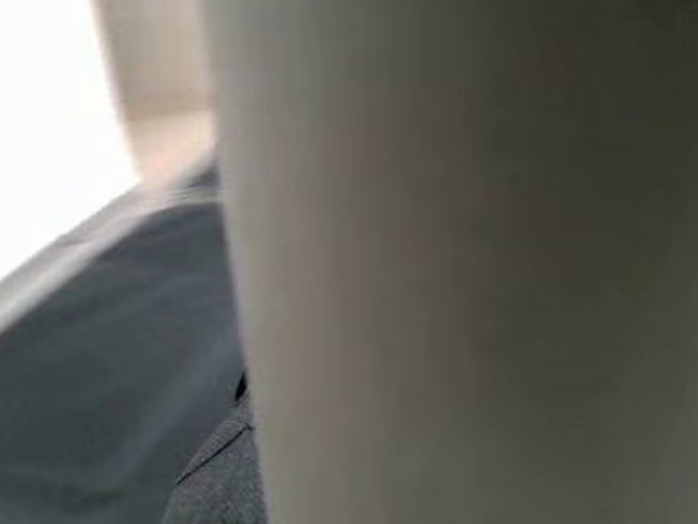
Operator: Estimate the distance between the camera and the white leg @ column 554, row 249. A rough figure will do. Reply in plain English.
Robot: The camera depth at the white leg @ column 554, row 249 is 0.04 metres.
Operator: What's the camera depth reading for the spot at column 693, row 299? A rough figure will do. Reply in plain English.
Robot: The spot at column 693, row 299 is at a depth of 0.04 metres.
Operator: So how far away from us is the spot at column 307, row 177 in this picture? A rough figure will do. Reply in plain English.
Robot: The spot at column 307, row 177 has a depth from the camera of 0.05 metres.
Operator: Could you estimate how far the spot at column 531, row 388 is from the camera? A rough figure will do. Reply in plain English.
Robot: The spot at column 531, row 388 lies at roughly 0.05 metres from the camera.
Operator: How far into the scene is the spot at column 628, row 511, counting from the camera? A rough figure will do. Reply in plain English.
Robot: The camera depth at the spot at column 628, row 511 is 0.05 metres.
